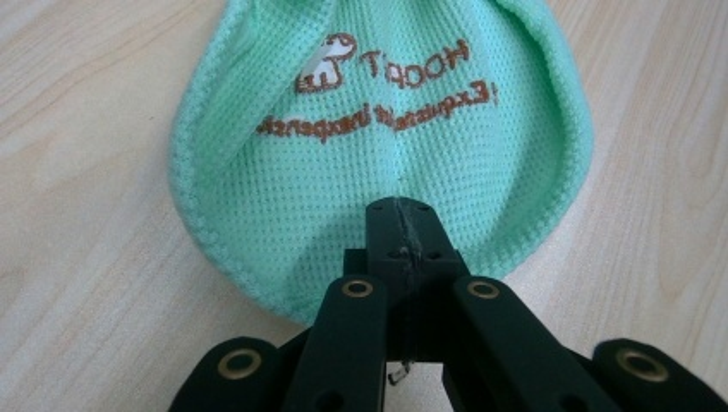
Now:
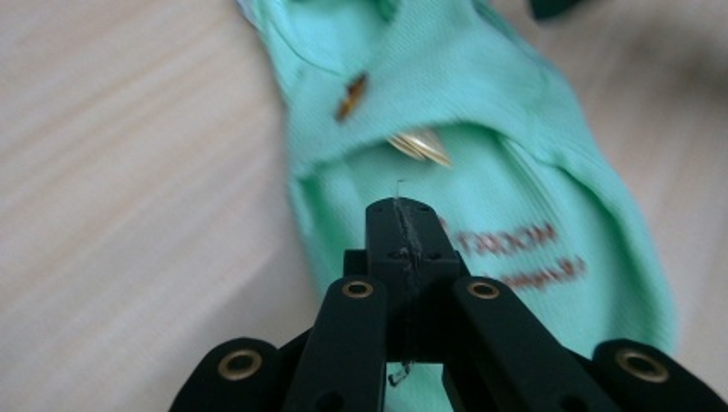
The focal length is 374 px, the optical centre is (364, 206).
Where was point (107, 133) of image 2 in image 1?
out of view
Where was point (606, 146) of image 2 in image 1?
out of view
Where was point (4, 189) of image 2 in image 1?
out of view
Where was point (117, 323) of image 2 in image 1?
out of view
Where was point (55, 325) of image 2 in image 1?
out of view
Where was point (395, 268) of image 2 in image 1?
on the gripper
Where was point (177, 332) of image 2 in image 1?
out of view
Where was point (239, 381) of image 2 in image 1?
on the gripper
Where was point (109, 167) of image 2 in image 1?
out of view
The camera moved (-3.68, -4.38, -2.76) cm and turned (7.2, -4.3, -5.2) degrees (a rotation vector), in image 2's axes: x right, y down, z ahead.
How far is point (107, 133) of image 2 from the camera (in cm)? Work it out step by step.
Same point in image 1: out of view, so can't triangulate
Depth ≈ 16.2 cm
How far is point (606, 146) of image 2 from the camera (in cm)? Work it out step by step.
Same point in image 1: out of view, so can't triangulate
Depth ≈ 19.2 cm
